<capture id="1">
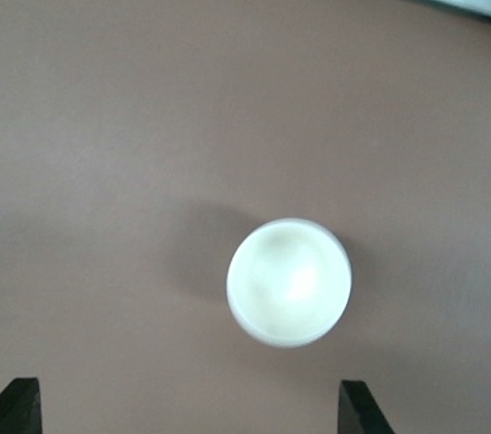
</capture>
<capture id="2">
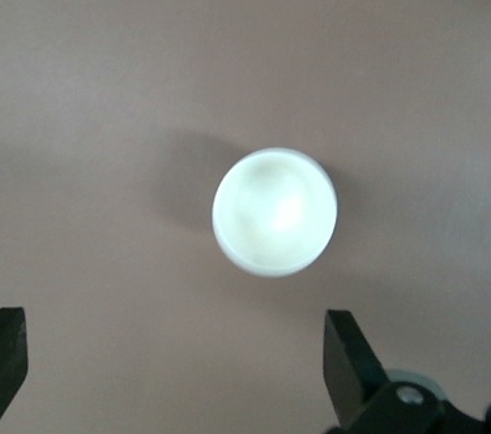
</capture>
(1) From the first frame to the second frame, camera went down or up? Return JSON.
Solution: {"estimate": "down"}
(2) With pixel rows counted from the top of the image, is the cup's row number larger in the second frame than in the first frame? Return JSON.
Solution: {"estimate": "no"}
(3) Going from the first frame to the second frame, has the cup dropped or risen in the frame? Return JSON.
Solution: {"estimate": "risen"}
